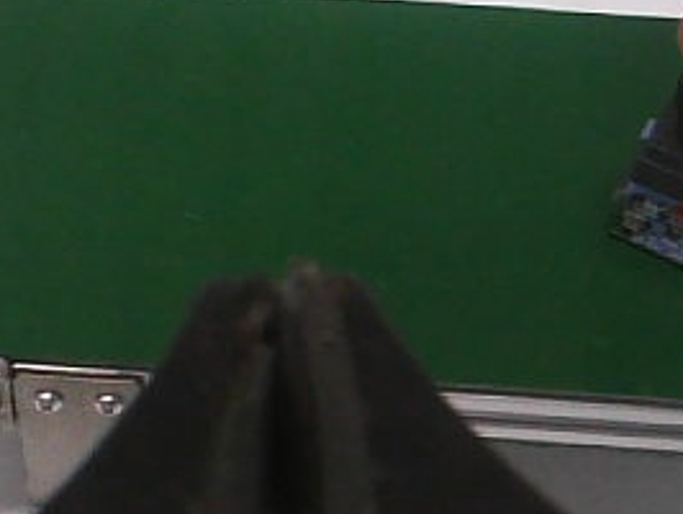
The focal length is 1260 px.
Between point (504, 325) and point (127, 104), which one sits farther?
point (127, 104)

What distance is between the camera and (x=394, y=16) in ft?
1.365

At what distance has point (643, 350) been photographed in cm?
34.5

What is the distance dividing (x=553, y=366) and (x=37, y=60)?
181mm

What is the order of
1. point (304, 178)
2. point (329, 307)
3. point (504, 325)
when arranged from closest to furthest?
1. point (329, 307)
2. point (504, 325)
3. point (304, 178)

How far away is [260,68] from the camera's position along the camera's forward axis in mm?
396

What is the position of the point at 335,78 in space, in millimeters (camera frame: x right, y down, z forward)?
(-2, -56, 396)

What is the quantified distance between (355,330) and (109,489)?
29mm

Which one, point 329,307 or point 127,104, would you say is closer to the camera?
point 329,307

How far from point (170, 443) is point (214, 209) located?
273mm

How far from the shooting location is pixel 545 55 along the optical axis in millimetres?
412

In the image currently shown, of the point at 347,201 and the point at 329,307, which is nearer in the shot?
the point at 329,307

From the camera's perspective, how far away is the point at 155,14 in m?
0.406

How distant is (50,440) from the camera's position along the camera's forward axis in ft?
1.135

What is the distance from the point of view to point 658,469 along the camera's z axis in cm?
40.8

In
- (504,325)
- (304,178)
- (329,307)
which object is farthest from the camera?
(304,178)

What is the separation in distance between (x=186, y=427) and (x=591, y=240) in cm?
28.8

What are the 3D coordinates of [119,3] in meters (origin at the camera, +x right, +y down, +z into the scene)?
(-0.074, -0.083, 0.408)

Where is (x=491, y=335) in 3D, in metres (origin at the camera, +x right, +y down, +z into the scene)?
(0.040, 0.020, 0.343)

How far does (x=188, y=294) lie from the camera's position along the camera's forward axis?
13.49 inches

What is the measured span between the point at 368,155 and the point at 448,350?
0.229 ft

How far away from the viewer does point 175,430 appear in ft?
0.297

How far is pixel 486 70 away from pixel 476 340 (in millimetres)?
104
